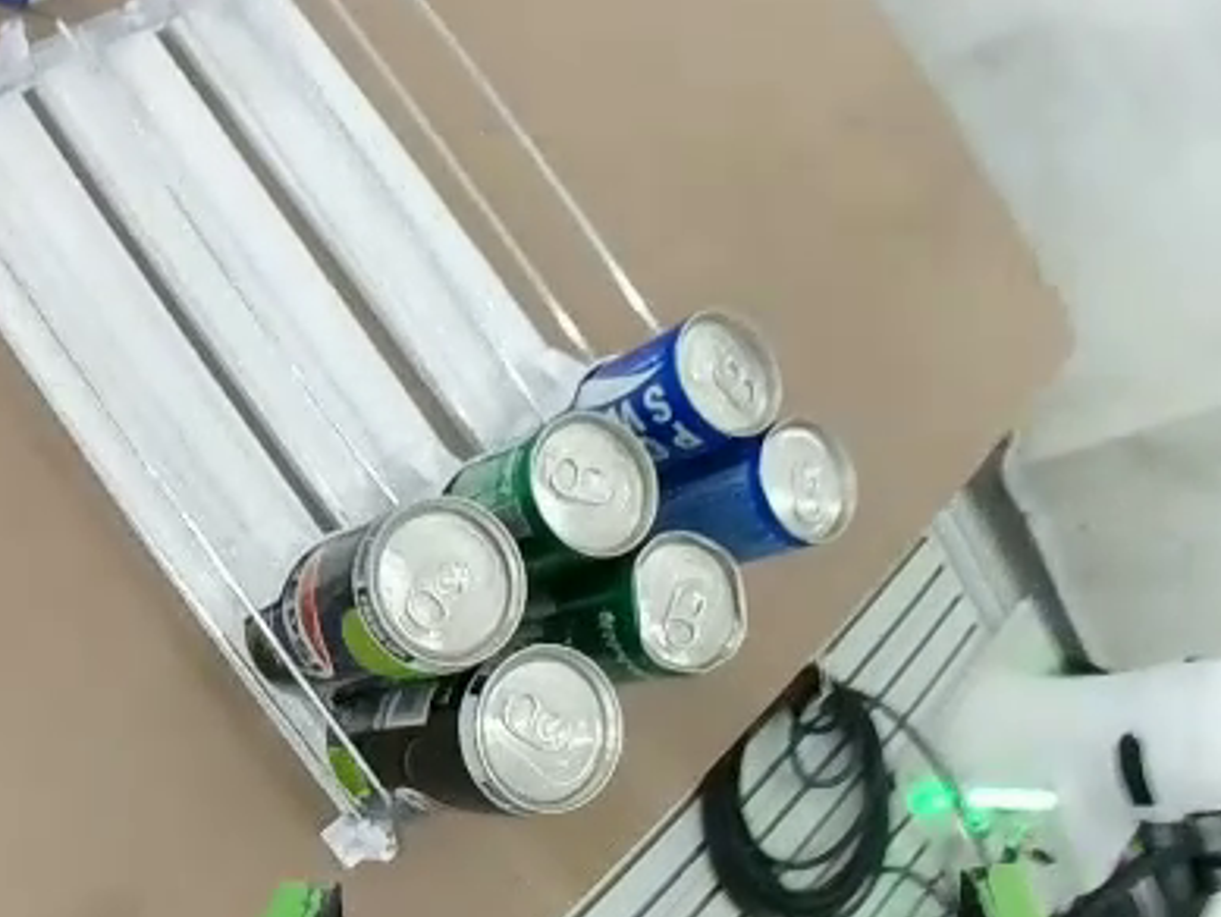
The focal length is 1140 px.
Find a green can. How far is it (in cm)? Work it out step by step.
Location: (657, 613)
Edges: (627, 556), (636, 679)
Size in pixels = sqrt((636 - 627)^2 + (679 - 556)^2) = 123 px
Real size: about 4.2 cm
Distance = focal length * real size / size in pixels = 1140 * 4.2 / 123 = 38.9 cm
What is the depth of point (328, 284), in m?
0.502
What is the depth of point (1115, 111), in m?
1.430
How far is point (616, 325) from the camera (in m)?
0.583
